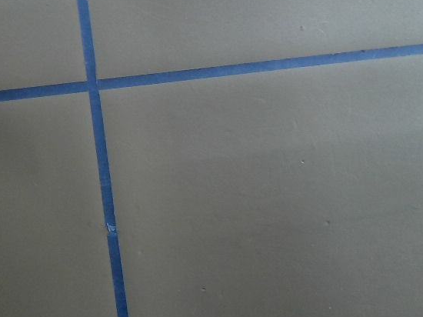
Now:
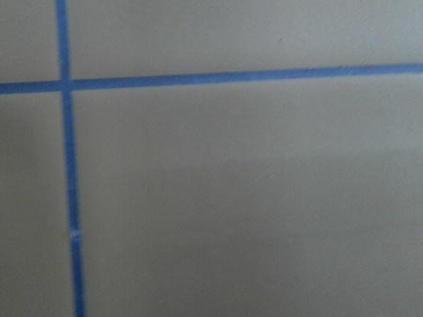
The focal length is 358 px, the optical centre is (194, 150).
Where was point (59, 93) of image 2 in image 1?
[87, 93]
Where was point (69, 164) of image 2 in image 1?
[101, 162]
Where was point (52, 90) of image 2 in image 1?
[80, 91]
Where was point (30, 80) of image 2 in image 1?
[59, 82]
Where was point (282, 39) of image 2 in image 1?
[303, 26]
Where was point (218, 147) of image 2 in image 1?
[245, 137]
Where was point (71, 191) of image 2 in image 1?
[104, 188]
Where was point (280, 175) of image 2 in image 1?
[309, 162]
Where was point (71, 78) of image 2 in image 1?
[97, 78]
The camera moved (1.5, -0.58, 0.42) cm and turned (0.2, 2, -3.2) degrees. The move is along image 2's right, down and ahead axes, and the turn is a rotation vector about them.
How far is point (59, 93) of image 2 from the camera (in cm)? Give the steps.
Same point in image 1: (87, 93)
Lens distortion: small
Without the rotation = (87, 93) rotated by (-0.2, -2, 3.2) degrees = (77, 87)
Disparity in x = 77 - 59 = 18 px
Pixels from centre = 77 - 194 = -117 px
Depth = (focal length * move right - pixels from centre * move ahead) / disparity = (358 * 1.5 - (-117) * 0.42) / 18 = (537 - (-49.14)) / 18 = 586.14 / 18 = 32.6 cm
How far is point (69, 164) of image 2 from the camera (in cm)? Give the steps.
Same point in image 1: (101, 162)
Lens distortion: small
Without the rotation = (101, 162) rotated by (-0.2, -2, 3.2) degrees = (87, 158)
Disparity in x = 87 - 69 = 18 px
Pixels from centre = 87 - 194 = -107 px
Depth = (focal length * move right - pixels from centre * move ahead) / disparity = (358 * 1.5 - (-107) * 0.42) / 18 = (537 - (-44.94)) / 18 = 581.94 / 18 = 32.3 cm
